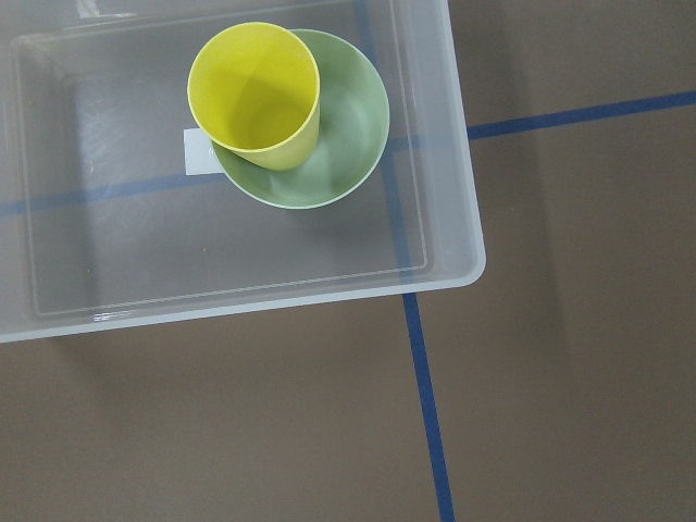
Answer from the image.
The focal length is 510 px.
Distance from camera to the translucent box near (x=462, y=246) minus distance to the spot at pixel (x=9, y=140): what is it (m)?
-0.078 m.
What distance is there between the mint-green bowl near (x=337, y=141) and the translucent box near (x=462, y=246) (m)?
0.135 m.
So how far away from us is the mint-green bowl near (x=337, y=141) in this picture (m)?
0.372 m.
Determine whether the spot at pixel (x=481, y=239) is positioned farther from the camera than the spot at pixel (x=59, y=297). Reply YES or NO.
NO.
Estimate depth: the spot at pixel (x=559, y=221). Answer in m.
0.367 m.
